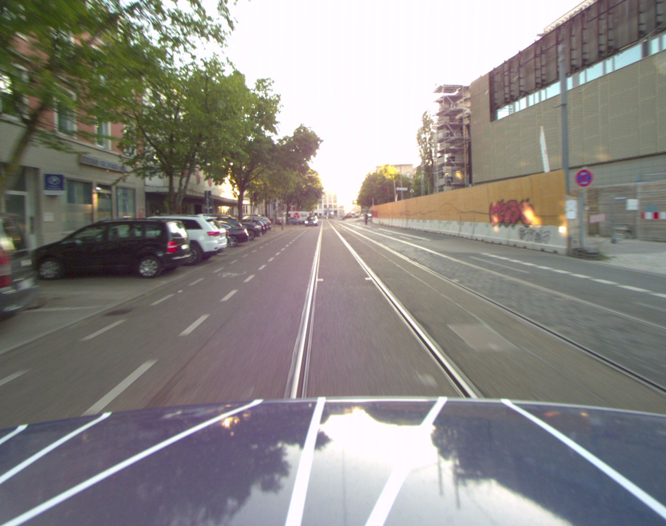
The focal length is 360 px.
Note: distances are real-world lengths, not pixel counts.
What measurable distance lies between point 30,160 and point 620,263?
20331 millimetres

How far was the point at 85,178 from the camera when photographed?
15599 millimetres

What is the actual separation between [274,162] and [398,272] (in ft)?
51.0

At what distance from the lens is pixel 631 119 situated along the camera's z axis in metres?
27.6

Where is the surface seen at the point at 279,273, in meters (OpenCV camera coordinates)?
(-1.61, 0.26, 10.80)

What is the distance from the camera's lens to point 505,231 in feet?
55.7

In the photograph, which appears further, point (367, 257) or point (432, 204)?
point (432, 204)

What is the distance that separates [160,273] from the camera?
32.6 ft

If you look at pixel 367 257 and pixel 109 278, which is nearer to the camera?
pixel 109 278

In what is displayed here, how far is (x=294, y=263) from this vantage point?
1258 centimetres

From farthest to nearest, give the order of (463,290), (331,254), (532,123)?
(532,123)
(331,254)
(463,290)

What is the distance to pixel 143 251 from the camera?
9.70m

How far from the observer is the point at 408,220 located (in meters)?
36.3

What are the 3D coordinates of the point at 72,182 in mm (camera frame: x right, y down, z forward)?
(-11281, -3505, 14761)

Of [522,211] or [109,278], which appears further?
[522,211]

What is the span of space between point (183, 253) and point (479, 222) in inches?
620

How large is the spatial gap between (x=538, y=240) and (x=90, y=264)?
1551 centimetres

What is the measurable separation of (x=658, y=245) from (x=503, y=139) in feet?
107

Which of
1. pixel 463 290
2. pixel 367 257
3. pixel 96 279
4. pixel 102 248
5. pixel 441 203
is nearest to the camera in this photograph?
pixel 463 290

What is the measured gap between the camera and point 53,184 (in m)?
13.4

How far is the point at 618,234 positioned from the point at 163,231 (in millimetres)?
19115

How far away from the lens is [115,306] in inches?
294

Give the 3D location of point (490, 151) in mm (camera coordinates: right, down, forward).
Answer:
(20049, -14358, 45012)
